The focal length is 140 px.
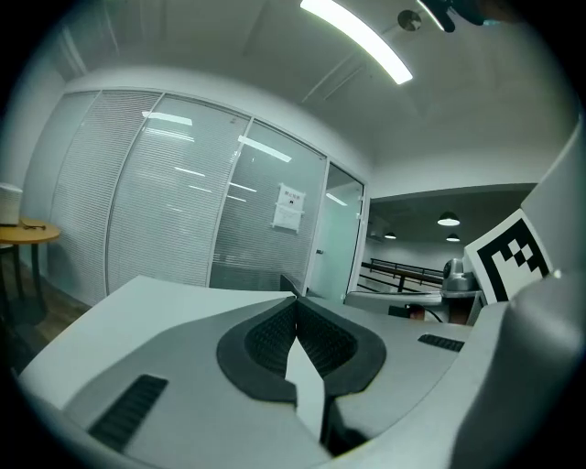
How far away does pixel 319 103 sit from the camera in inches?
64.39

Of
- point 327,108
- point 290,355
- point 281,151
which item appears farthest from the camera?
point 327,108

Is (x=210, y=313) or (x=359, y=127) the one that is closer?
(x=210, y=313)

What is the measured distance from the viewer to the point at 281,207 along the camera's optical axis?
57.96 inches

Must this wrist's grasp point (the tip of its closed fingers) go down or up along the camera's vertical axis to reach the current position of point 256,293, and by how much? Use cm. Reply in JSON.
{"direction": "down", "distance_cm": 33.7}

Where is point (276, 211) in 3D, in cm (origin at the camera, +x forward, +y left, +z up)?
(144.6, 18.4, 21.9)

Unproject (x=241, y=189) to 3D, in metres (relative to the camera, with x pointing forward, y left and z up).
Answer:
(1.260, 0.505, 0.413)

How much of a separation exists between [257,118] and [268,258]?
5.100 ft

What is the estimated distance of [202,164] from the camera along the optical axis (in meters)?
1.068

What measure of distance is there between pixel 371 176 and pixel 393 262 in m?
5.157

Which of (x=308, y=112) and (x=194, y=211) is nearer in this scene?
(x=194, y=211)

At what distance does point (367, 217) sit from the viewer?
220.2 cm

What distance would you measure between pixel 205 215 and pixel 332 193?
5.347ft

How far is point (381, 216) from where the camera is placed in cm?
496.9

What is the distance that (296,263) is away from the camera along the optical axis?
5.254 ft

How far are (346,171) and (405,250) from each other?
5.472 m

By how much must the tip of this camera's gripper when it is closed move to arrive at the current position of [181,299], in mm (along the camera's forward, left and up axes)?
(389, 525, -264)

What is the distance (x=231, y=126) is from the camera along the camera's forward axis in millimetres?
1150

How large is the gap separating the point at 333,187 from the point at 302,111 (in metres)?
1.160

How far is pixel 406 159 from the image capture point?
171.7 cm

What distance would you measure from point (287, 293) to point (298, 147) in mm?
1580

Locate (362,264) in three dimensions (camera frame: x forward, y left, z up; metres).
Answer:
(2.197, -1.178, -0.560)

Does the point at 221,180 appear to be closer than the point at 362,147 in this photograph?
Yes

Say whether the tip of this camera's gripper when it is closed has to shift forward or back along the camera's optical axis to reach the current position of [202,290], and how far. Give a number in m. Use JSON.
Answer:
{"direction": "forward", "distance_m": 0.537}

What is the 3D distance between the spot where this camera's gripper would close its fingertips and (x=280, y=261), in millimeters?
1428

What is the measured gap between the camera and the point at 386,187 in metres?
2.004

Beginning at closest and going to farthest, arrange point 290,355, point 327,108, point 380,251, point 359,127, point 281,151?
1. point 290,355
2. point 281,151
3. point 327,108
4. point 359,127
5. point 380,251
